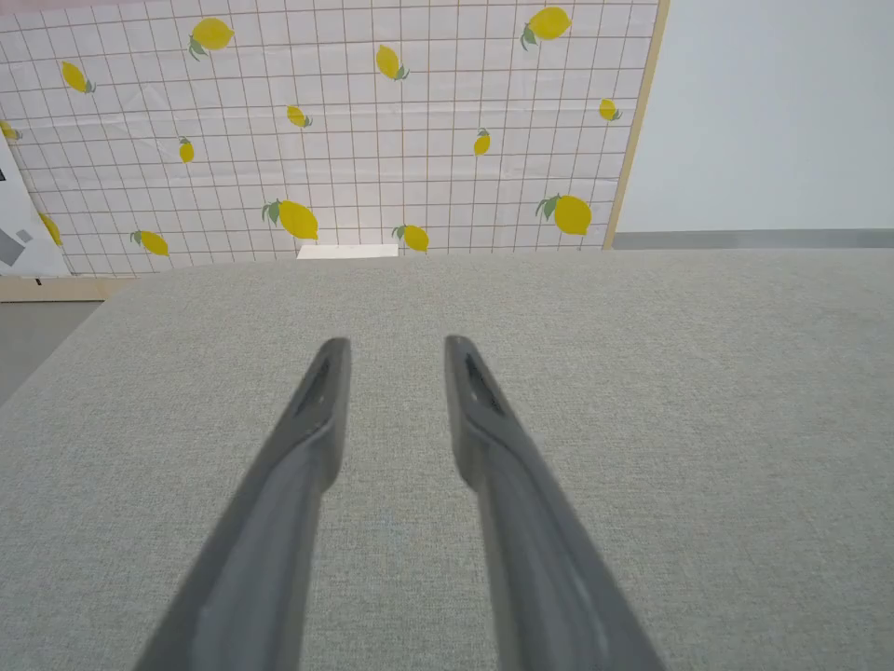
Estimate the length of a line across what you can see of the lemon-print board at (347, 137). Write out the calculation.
True size ≈ 123.0 cm
Edge pixels: (5, 137), (629, 137)
Apparent size = 629 - 5 = 624 px
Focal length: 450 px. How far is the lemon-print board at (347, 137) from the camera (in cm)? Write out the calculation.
Depth = focal length · true size / apparent size = 450 · 123.0 / 624 = 88.7 cm
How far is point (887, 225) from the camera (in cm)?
113.6
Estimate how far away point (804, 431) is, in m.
0.262
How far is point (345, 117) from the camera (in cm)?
85.3
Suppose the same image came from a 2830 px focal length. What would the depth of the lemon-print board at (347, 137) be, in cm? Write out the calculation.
Depth = focal length · true size / apparent size = 2830 · 123.0 / 624 = 557.8 cm
